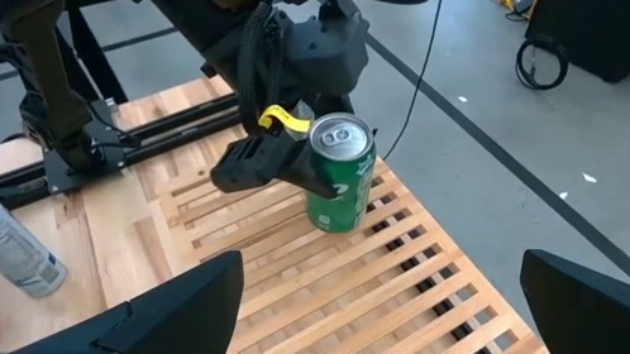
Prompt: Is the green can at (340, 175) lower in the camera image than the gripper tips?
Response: no

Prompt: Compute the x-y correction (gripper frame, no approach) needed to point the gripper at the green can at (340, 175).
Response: 18 mm left, 53 mm down

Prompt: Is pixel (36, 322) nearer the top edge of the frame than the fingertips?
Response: no

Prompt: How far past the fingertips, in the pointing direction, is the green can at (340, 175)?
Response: 243 mm

